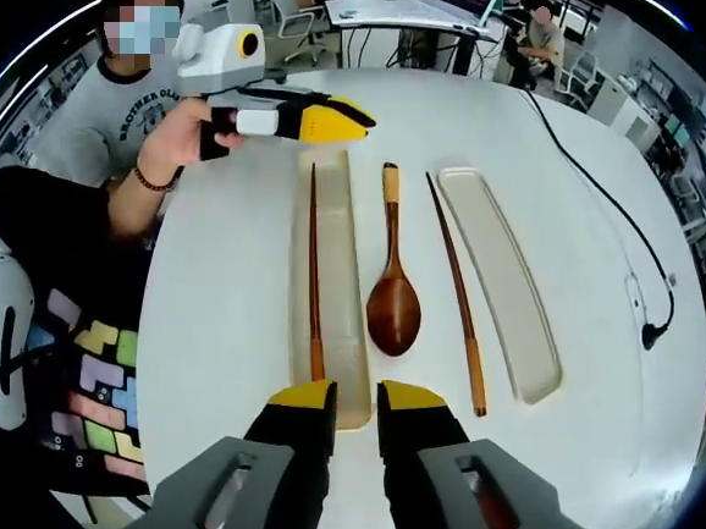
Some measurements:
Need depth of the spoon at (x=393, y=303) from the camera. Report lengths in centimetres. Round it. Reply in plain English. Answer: It's roughly 18 cm from the lens.
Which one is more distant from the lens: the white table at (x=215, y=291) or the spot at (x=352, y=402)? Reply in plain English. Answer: I think the white table at (x=215, y=291).
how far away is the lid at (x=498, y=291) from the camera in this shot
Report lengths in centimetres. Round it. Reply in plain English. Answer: It's about 19 cm away.
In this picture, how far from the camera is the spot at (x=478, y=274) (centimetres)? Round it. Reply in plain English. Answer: I'd estimate 20 cm.
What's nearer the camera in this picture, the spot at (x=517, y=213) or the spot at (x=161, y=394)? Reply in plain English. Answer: The spot at (x=161, y=394) is closer.
